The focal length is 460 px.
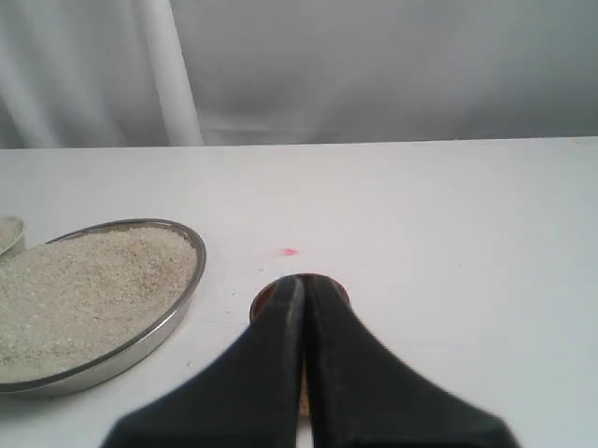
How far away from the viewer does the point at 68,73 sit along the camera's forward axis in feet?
2.978

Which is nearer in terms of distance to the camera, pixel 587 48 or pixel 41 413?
pixel 41 413

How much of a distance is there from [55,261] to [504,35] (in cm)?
65.8

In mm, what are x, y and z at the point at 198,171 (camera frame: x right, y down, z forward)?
(-155, -54, 715)

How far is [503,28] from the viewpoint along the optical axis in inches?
26.52

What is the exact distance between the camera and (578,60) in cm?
65.9

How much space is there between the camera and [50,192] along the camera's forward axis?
72.4 centimetres

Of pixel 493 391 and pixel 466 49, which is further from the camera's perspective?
pixel 466 49

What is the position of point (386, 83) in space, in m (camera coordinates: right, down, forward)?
(0.149, -0.208, 0.782)

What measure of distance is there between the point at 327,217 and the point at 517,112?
38.9cm

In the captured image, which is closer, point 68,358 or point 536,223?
point 68,358

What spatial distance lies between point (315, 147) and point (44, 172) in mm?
474

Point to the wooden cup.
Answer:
(263, 300)

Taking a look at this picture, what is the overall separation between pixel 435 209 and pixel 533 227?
9.9cm

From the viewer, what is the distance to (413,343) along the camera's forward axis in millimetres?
362

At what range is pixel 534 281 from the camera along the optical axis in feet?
1.321

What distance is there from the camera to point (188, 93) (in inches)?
33.72

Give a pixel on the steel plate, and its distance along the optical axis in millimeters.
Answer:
[177,313], 394 millimeters

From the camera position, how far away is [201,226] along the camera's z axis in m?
0.567
